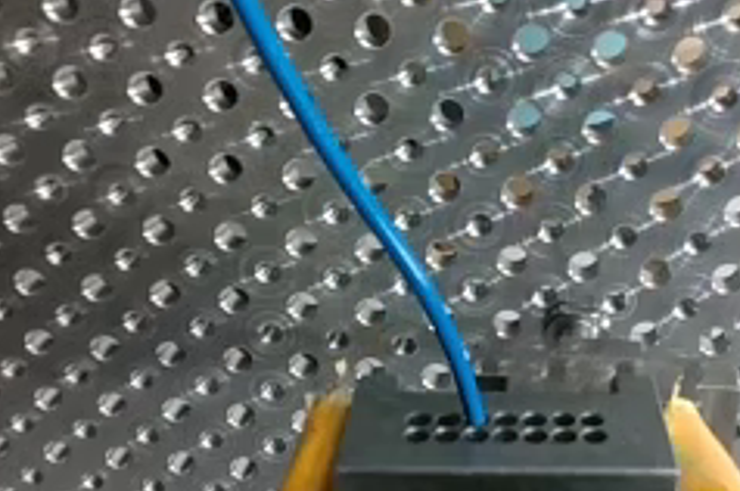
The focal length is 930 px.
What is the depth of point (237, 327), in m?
0.278
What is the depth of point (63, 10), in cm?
24.4
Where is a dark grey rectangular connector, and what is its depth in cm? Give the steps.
Pixel: (567, 464)
Endpoints: (340, 452), (670, 452)
Apparent span = 670 - 340 = 330 px
Actual span: about 4.0 cm
Distance = focal length * actual span / apparent span = 930 * 4.0 / 330 = 11.3 cm
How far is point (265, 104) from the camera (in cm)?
24.8
